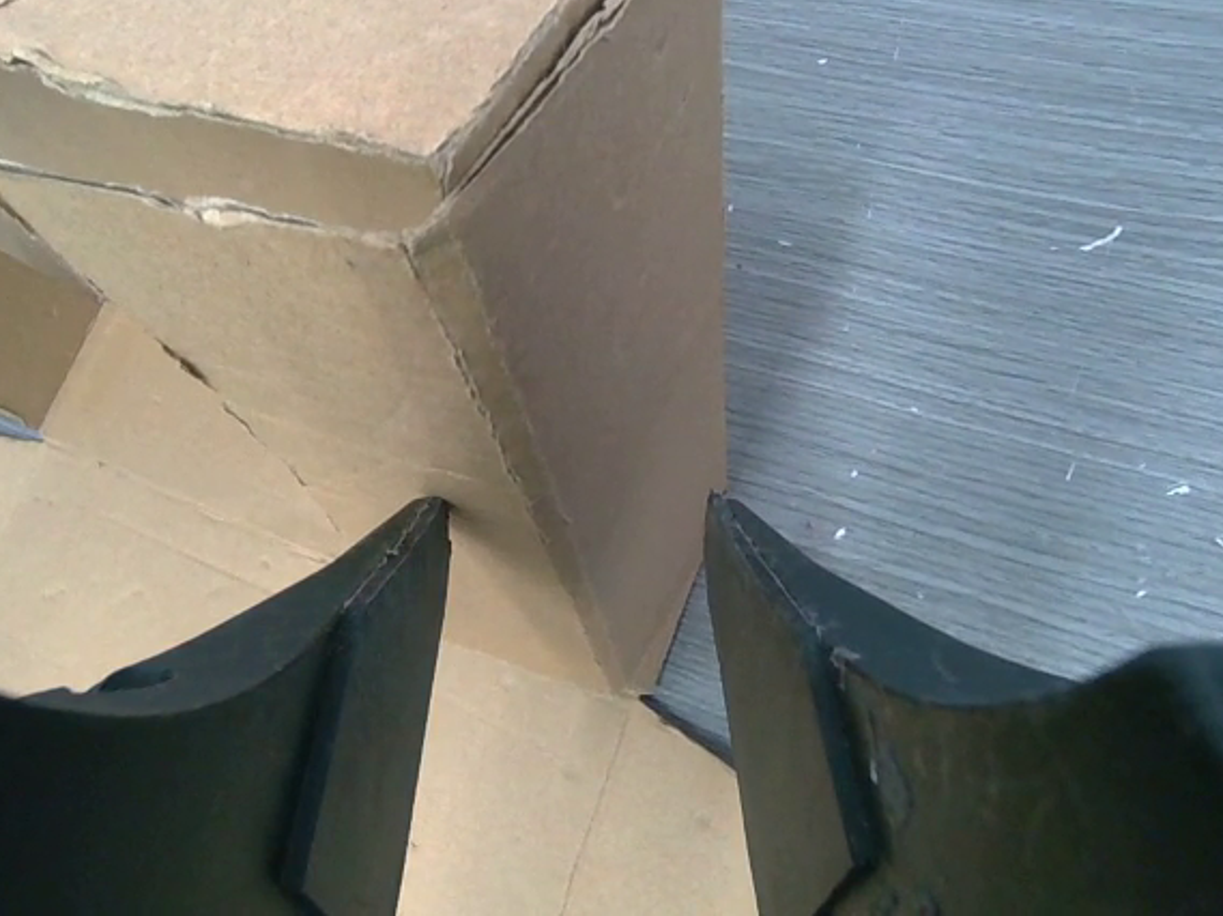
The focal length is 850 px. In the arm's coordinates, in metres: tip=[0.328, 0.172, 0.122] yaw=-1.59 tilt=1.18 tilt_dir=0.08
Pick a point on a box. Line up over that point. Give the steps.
Box: at (375, 142)
Spot straight below the gripper: (569, 510)
Gap right in the image: about 0.008 m (measured in the arm's xy plane; from this camera angle, the point appears left of the landing spot)
Gap up in the image: about 0.016 m
Image right, in the arm's axes = (cos(yaw), sin(yaw)) = (cos(-1.59), sin(-1.59)) = (-0.019, -1.000)
Image up, in the arm's axes = (-sin(yaw), cos(yaw)) = (1.000, -0.019)
Move = gap right * image right + gap up * image up = 0.008 * (-0.019, -1.000) + 0.016 * (1.000, -0.019) = (0.016, -0.008) m
Goal = tip + move = (0.328, 0.172) + (0.016, -0.008) = (0.344, 0.164) m
Distance to move = sqrt(0.016^2 + (-0.008)^2) = 0.018 m
Lined up before the move (within 0.02 m)? 0.018 < 0.02, so yes
